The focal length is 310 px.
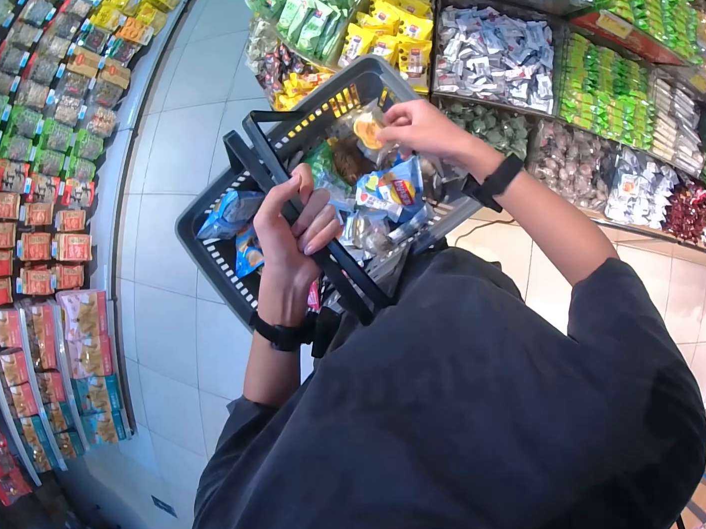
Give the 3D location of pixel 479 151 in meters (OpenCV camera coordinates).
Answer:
(0.151, -0.136, 0.332)

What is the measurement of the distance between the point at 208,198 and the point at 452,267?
438 millimetres

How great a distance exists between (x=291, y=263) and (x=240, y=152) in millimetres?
154

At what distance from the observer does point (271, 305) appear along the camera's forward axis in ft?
1.172

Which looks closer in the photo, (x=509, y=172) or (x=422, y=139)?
(x=509, y=172)

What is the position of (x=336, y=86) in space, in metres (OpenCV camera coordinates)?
(-0.032, -0.303, 0.463)

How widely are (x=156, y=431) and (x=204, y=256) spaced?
2100 millimetres

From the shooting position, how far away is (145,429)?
5.492ft

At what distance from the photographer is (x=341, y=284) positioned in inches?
14.40

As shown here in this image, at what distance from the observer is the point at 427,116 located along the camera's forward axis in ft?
1.182

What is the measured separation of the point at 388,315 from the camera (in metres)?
0.368

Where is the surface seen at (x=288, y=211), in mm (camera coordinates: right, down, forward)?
(-74, -61, 345)

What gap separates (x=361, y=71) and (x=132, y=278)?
6.486ft

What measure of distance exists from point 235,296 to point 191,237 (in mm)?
143

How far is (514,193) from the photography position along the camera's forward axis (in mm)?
331

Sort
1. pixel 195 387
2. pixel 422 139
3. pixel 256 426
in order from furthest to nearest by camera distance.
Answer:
pixel 195 387 > pixel 422 139 > pixel 256 426

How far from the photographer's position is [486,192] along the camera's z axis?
0.378 meters

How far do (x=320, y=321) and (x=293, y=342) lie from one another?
0.043 m

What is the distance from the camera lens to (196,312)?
1.631m

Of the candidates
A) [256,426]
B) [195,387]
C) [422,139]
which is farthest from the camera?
[195,387]

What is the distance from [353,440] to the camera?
0.212 metres
